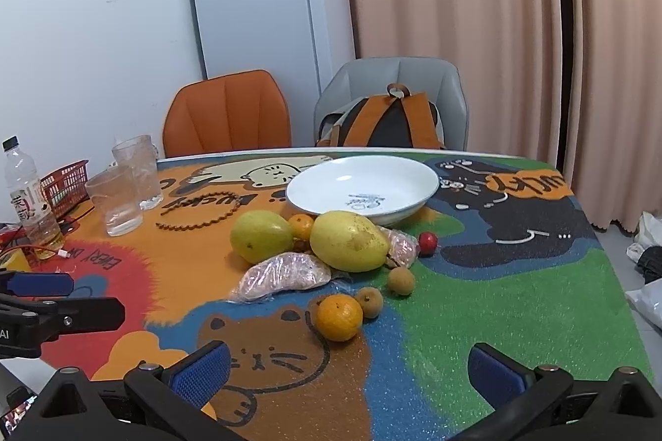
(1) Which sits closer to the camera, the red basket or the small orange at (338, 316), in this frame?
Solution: the small orange
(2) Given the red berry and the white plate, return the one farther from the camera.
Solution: the white plate
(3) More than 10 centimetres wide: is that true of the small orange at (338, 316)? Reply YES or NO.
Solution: NO
